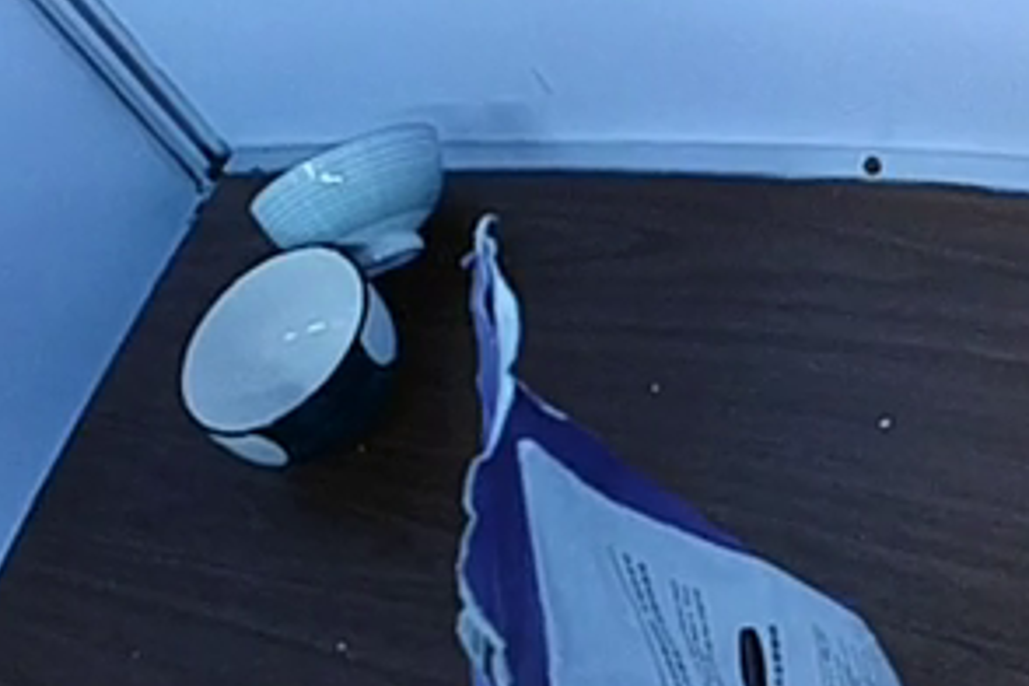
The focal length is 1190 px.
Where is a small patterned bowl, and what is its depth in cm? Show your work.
Pixel: (362, 201)
Edge pixels: (272, 237), (438, 182)
Apparent size = sqrt((438 - 272)^2 + (237 - 182)^2) = 175 px
Real size ≈ 9.3 cm
Depth = focal length * real size / apparent size = 1190 * 9.3 / 175 = 63.2 cm
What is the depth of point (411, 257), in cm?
66.8
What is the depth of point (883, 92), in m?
0.55
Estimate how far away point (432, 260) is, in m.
0.66
